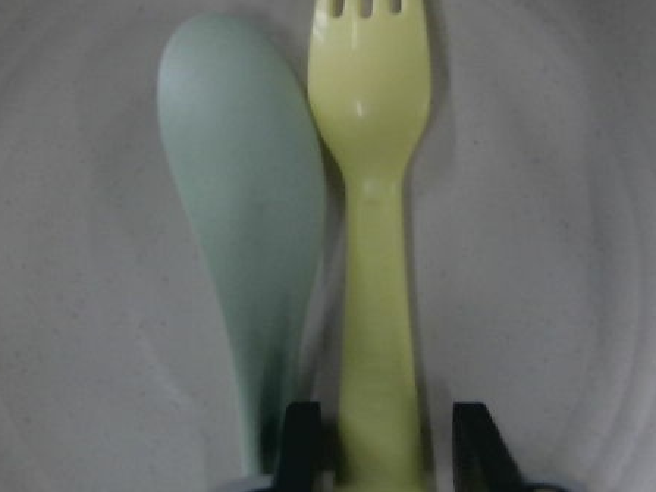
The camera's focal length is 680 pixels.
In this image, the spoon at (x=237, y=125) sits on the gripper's left.
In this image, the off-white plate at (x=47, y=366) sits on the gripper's left.
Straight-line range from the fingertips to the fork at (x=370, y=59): 8.9 centimetres.
